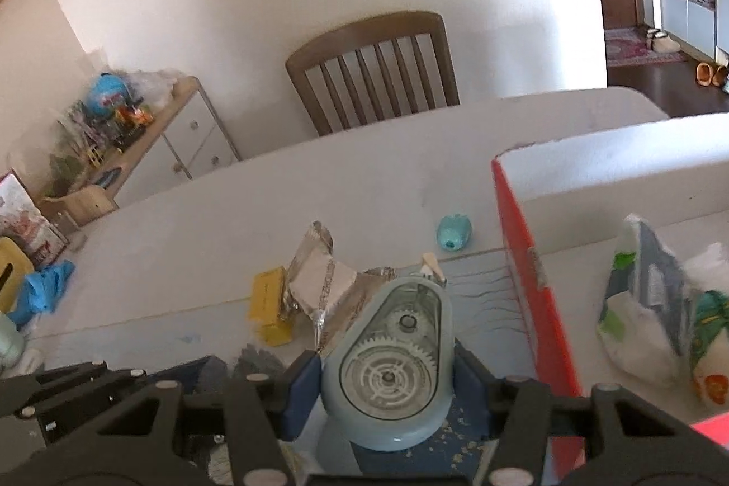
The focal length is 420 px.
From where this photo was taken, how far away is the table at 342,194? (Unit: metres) 0.494
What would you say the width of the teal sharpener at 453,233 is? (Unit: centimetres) 3.3
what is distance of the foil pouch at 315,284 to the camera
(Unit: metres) 0.338
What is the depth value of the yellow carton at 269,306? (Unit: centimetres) 35.7
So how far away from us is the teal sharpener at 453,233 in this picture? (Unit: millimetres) 370
